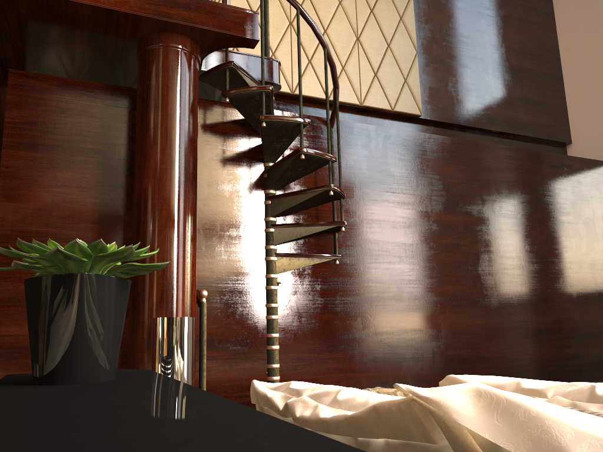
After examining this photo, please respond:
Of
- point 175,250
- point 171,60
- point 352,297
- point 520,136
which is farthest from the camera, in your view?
point 520,136

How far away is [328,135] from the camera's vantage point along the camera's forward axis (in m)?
2.93

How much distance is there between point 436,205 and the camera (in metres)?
3.61

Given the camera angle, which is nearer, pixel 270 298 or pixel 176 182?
pixel 176 182

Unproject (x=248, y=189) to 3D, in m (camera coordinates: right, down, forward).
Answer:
(-0.31, -0.22, 3.06)

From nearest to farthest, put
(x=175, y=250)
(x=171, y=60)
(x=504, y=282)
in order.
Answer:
1. (x=175, y=250)
2. (x=171, y=60)
3. (x=504, y=282)

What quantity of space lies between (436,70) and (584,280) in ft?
7.06

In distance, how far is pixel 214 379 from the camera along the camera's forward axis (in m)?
2.77

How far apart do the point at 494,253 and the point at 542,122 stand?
81.4 inches

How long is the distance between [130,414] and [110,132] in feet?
8.57

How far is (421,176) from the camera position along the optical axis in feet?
11.8

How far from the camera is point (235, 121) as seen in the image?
122 inches

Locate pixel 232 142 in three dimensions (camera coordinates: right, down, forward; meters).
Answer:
(-0.41, -0.49, 3.07)

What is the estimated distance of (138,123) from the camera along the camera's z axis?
2583 mm

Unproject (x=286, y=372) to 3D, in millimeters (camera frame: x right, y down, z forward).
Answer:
(-85, 828, 2942)

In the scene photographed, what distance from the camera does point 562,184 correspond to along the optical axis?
4.18 metres

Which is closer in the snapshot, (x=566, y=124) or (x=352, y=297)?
(x=352, y=297)

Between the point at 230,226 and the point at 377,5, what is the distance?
2649 millimetres

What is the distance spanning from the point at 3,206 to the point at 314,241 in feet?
5.46

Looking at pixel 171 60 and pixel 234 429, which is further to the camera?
pixel 171 60

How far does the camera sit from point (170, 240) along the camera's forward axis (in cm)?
243

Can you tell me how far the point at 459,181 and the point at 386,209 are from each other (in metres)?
0.68

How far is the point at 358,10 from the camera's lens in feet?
14.4
